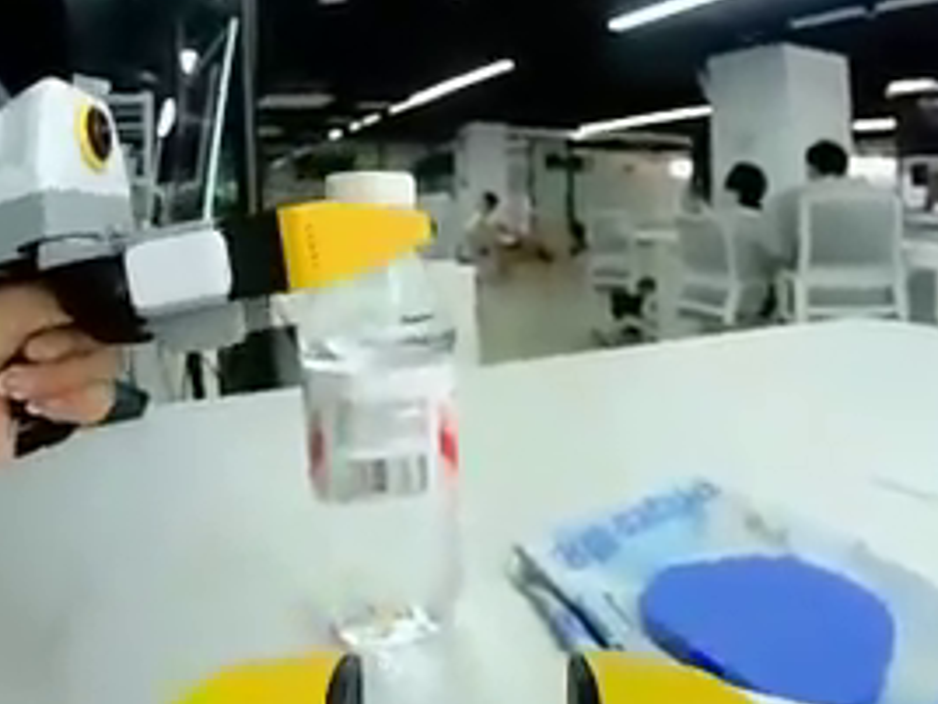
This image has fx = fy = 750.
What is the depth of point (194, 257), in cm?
23.0
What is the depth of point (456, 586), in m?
0.30
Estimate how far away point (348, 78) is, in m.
5.19
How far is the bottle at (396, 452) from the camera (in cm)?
29.1
